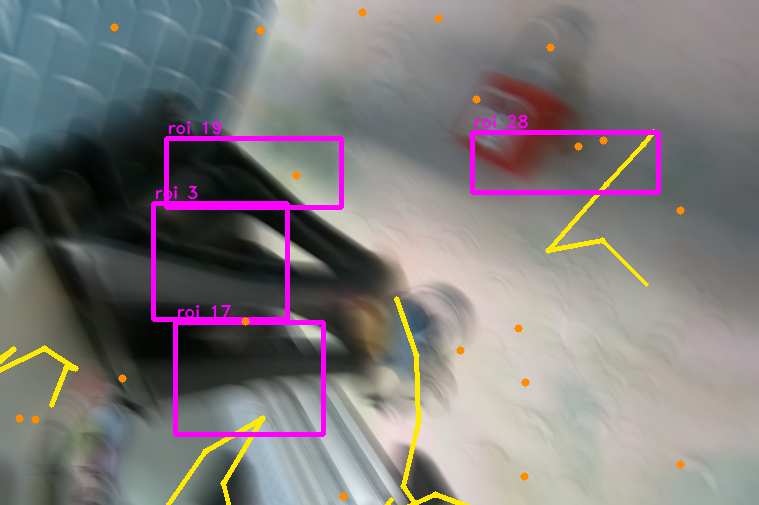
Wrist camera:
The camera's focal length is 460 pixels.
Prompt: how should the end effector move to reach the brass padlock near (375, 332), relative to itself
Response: right: 1.8 cm; up: 0.2 cm; forward: 3.9 cm

